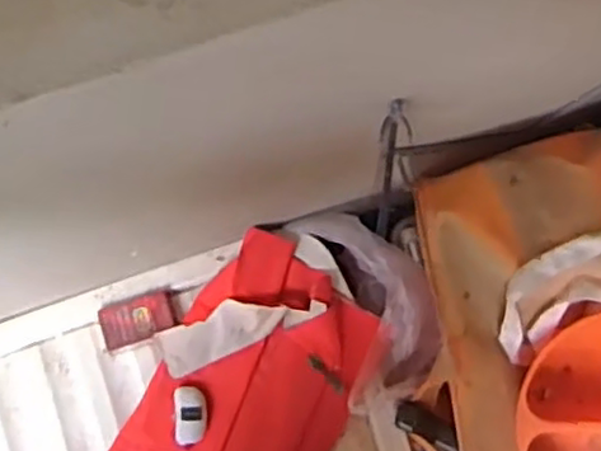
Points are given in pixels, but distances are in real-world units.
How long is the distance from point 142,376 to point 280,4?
0.635 m

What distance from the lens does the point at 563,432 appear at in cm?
94.3

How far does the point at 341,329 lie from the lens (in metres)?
1.026

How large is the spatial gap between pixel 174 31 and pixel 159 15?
0.042 feet

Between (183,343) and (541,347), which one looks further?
(183,343)

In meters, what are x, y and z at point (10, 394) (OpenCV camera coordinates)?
(-0.358, 0.209, 1.019)

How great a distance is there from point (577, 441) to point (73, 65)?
2.338ft

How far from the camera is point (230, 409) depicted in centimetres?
101.0

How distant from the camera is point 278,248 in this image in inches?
41.06

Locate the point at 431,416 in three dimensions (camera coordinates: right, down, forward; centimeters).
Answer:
(15.7, 22.9, 100.4)

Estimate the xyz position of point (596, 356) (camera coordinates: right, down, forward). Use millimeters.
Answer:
(335, 149, 955)

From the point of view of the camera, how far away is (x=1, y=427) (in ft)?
3.311

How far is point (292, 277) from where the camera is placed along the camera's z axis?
3.484 ft

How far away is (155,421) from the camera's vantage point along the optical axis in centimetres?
100.0

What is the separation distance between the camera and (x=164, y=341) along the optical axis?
1019 mm

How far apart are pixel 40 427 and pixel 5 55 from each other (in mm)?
645

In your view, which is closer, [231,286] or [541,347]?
[541,347]

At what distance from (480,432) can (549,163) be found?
30.3cm

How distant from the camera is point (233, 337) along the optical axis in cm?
103.2

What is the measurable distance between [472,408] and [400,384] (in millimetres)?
127
